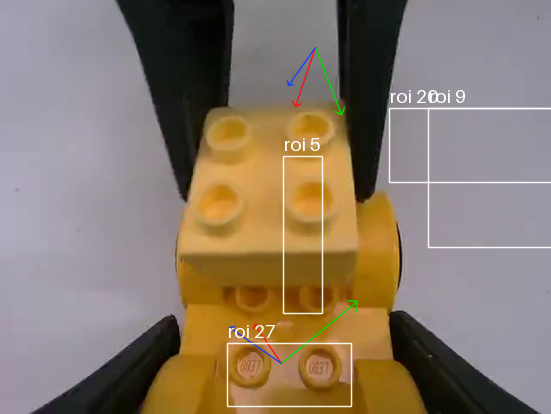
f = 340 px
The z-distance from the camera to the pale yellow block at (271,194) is 65 mm.
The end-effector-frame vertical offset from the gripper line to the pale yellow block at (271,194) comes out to 47 mm up.
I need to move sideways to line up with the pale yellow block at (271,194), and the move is 3 mm left.
